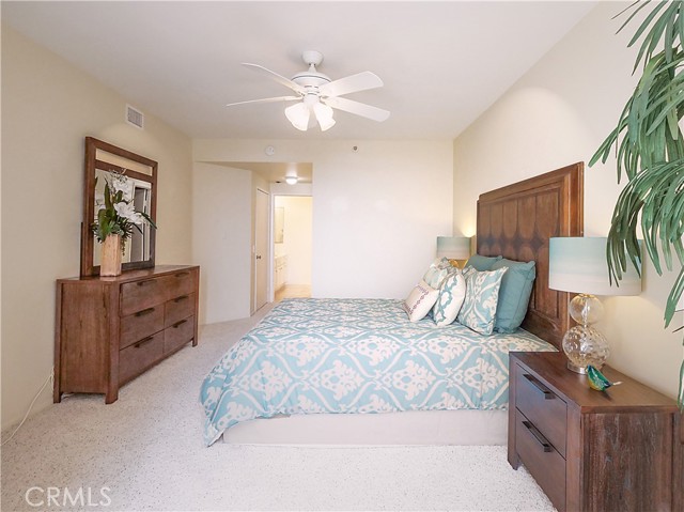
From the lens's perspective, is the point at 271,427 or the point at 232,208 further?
the point at 232,208

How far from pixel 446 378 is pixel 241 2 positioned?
250 centimetres

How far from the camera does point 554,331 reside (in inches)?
84.1

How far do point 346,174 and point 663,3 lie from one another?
12.3ft

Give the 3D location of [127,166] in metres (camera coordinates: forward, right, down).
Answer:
(3.29, -2.09, -0.88)

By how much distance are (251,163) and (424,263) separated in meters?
2.72

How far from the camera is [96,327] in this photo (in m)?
2.56

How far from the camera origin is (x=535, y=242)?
241cm

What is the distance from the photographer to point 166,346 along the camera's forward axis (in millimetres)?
3311

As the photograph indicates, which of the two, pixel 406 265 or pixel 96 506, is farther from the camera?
pixel 406 265

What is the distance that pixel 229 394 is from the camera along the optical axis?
2.02 metres

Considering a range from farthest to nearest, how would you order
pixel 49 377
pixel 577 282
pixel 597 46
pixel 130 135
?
1. pixel 130 135
2. pixel 49 377
3. pixel 597 46
4. pixel 577 282

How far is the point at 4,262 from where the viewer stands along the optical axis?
2.18 meters

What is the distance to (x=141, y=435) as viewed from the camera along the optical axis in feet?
7.07

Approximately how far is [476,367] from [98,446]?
2.33m

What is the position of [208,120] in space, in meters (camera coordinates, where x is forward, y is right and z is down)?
(3.83, -1.51, -1.54)

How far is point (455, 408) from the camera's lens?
205cm

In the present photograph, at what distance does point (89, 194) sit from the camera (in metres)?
2.81

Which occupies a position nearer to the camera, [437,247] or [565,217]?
[565,217]

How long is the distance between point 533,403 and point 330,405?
1095 mm

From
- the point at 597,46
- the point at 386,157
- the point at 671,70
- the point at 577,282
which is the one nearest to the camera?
the point at 671,70

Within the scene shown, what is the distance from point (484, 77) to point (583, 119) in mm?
1014

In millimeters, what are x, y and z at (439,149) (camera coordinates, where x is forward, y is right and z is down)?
(4473, 1298, -1418)
